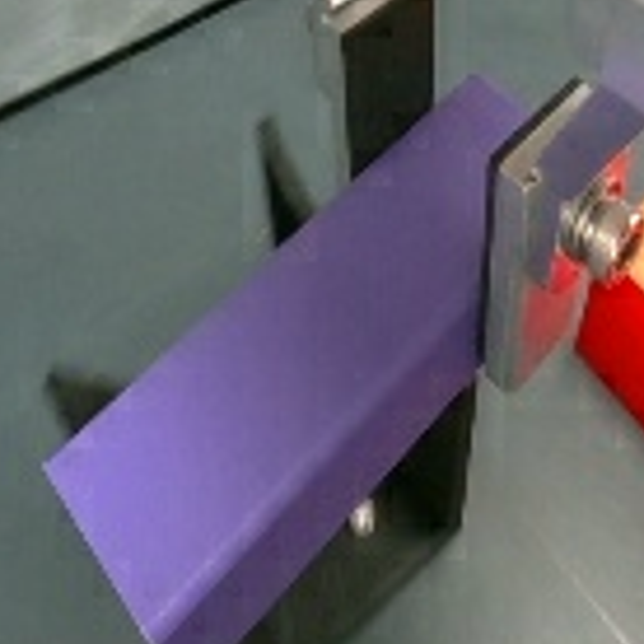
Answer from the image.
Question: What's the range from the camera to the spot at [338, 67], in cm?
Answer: 14.7 centimeters

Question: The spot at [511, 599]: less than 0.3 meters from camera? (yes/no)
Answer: yes

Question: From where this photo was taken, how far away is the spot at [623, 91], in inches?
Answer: 4.4 inches

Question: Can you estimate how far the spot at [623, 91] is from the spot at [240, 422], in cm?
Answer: 7.5 centimeters

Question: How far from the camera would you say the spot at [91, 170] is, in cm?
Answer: 39.5 centimeters

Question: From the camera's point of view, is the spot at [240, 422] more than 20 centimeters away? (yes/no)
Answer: no

